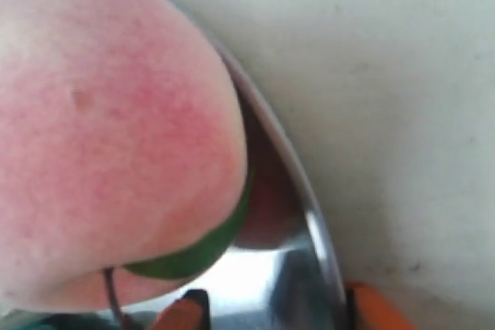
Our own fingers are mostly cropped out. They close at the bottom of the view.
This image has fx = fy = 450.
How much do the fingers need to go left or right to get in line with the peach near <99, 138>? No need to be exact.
left by 3 cm
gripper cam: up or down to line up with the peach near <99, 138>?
up
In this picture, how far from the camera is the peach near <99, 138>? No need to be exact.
8 cm
